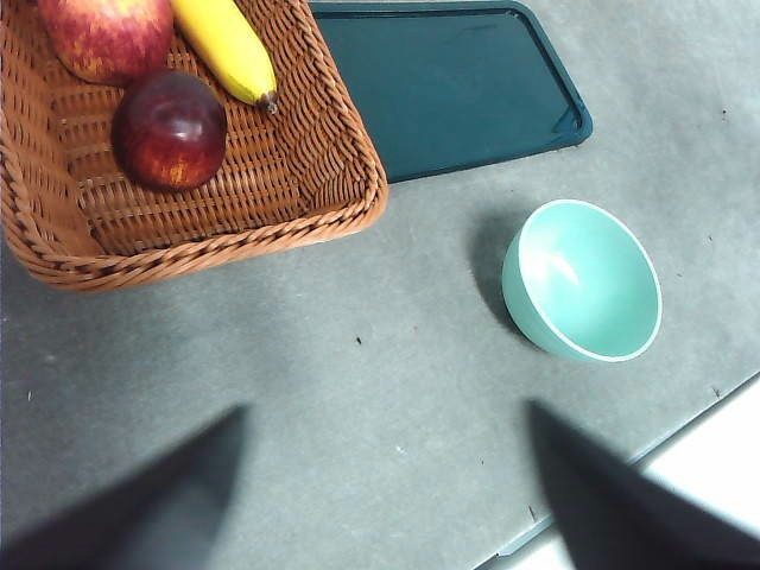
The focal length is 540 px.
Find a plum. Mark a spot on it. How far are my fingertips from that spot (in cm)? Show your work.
Where the fingertips would meet: pixel (393, 415), depth ≈ 12.3 cm
Plum: pixel (170, 132), depth ≈ 28.1 cm
Forward = object depth - fingertip depth = 28.1 - 12.3 = 15.8 cm
Right of the fingertips ≈ -11.4 cm
Down from the fingertips ≈ -10.9 cm
Straight-line distance = √(forward² + right² + down²) = √(15.8² + (-11.4)² + (-10.9)²) = 22.3 cm
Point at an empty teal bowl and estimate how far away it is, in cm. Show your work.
Position in the image: (582, 279)
Opposite edges: (502, 265), (662, 295)
Size in the image = √((662 - 502)² + (295 - 265)²) = 163 px
True size ≈ 12.0 cm
Distance = focal length × true size / size in the image = 540 × 12.0 / 163 = 39.8 cm
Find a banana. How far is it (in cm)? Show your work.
Position in the image: (228, 50)
Opposite edges: (208, 67), (256, 32)
Size in the image = √((256 - 208)² + (67 - 32)²) = 59 px
True size ≈ 3.8 cm
Distance = focal length × true size / size in the image = 540 × 3.8 / 59 = 34.8 cm
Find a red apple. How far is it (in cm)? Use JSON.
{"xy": [108, 36], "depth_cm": 29.0}
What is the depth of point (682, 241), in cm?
51.7
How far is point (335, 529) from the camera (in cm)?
30.5
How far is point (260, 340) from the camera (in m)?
0.33
